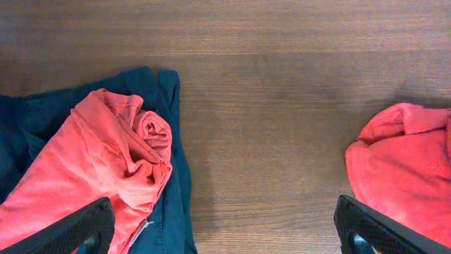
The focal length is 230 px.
The gap from the gripper tips to the orange garment near 103,158 is around 20.7cm.
